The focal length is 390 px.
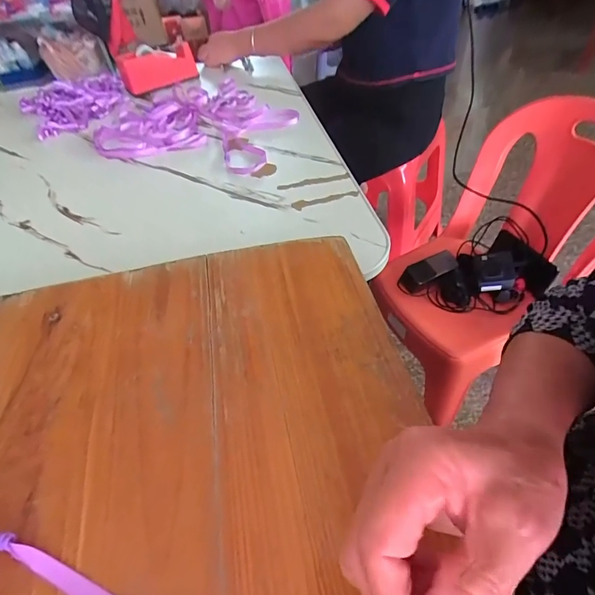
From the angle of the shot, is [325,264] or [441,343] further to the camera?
[441,343]

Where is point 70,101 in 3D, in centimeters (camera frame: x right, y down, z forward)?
(-46.2, -39.8, 79.6)

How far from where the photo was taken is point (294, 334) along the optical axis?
0.32 meters

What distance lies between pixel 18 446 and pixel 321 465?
0.21 meters

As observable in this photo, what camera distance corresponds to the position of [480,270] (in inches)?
34.36

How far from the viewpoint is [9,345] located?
33.3 cm

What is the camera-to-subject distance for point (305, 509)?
23.4cm

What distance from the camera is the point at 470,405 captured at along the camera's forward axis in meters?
1.05

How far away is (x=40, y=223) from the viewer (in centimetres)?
53.5

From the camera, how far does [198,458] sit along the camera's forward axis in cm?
25.3

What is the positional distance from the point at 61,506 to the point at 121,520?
0.04 m

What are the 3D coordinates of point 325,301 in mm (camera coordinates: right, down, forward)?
(24, 4, 337)

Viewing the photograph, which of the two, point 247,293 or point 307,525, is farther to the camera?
point 247,293

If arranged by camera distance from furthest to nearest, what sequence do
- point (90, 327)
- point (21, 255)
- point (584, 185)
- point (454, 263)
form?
point (454, 263)
point (584, 185)
point (21, 255)
point (90, 327)

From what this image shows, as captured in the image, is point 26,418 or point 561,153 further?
point 561,153

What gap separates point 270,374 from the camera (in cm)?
29.5

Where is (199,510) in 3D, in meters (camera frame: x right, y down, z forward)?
(-0.058, 0.127, 0.235)

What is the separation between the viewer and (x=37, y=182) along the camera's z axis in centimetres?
61.8

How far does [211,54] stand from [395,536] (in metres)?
1.11

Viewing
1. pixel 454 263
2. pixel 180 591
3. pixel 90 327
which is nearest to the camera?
pixel 180 591

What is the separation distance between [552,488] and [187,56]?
968 mm

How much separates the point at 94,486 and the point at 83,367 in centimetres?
10.0

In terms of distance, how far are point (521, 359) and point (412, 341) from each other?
61.5cm
